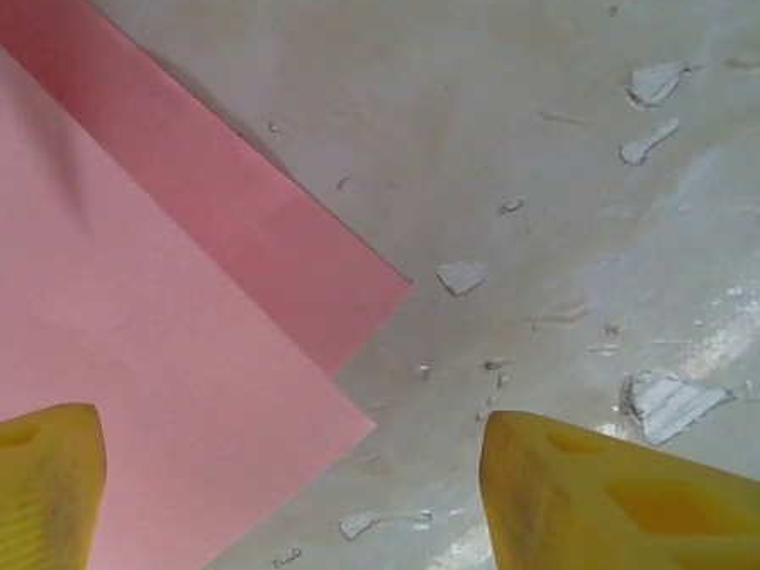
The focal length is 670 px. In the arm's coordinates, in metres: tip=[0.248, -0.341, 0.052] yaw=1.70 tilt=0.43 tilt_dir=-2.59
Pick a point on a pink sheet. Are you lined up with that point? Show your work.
Pink sheet: at (273, 240)
Going straight down, the gripper lands at: (329, 360)
Error right in the picture ≈ -0.011 m
Error up in the picture ≈ 0.024 m
Picture right, in the arm's axes = (cos(yaw), sin(yaw)) = (cos(1.70), sin(1.70)) = (-0.129, 0.992)
Picture up, in the arm's axes = (-sin(yaw), cos(yaw)) = (-0.992, -0.129)
Move = error right · picture right + error up · picture up = -0.011 · (-0.129, 0.992) + 0.024 · (-0.992, -0.129) = (-0.022, -0.014) m
Target = tip + move = (0.248, -0.341) + (-0.022, -0.014) = (0.226, -0.355) m
Length of the move = √((-0.022)² + (-0.014)²) = 0.026 m
Lined up (within 0.02 m)? 0.026 ≥ 0.02, so no
